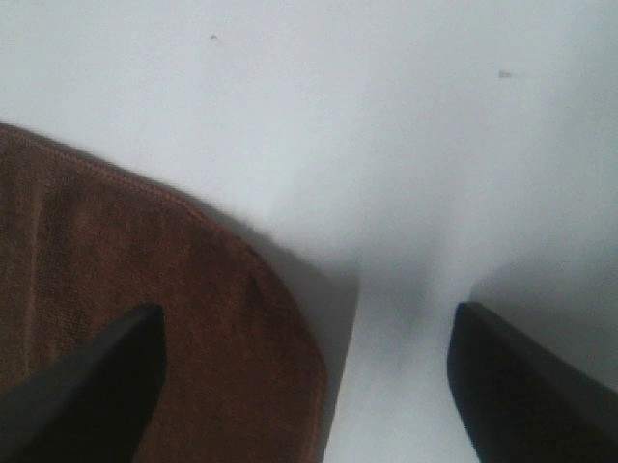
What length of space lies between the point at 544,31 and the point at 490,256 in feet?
0.19

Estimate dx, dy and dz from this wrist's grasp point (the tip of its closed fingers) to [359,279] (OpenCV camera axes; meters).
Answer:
(0.015, -0.011, 0.028)

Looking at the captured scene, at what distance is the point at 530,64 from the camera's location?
124 mm

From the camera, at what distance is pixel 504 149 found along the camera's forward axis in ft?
0.42

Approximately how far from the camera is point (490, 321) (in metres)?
0.10

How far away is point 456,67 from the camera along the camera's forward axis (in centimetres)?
13.1

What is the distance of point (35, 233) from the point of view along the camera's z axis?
0.645ft

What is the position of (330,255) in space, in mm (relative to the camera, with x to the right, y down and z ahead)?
(7, 13, 152)

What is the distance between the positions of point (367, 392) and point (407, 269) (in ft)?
0.14

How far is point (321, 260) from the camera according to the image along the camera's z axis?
154mm

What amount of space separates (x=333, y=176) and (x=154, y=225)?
2.71 inches

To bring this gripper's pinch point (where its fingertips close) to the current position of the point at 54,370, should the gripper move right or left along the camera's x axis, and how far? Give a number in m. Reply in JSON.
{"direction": "left", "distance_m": 0.045}

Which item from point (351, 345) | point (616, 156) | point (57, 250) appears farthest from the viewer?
point (57, 250)

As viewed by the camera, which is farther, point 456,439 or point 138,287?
point 138,287

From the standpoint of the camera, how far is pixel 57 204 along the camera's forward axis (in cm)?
19.0

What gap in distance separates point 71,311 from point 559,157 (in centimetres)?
17.9

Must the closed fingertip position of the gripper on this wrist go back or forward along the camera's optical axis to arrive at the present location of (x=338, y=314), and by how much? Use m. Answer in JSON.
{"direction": "forward", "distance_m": 0.033}

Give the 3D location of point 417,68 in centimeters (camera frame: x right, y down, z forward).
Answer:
(3.0, -4.1, 13.5)

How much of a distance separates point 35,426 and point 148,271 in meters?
0.11

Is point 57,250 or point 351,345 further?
point 57,250

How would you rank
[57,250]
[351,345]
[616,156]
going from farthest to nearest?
[57,250], [351,345], [616,156]

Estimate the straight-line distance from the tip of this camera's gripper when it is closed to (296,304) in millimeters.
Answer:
34

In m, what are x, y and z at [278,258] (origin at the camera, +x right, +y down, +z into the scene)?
(-0.010, 0.015, 0.159)

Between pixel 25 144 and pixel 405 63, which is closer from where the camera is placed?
pixel 405 63

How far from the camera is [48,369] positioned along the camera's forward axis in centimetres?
8.6

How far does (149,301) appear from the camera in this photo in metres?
0.18

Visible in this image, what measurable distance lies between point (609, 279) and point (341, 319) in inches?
2.91
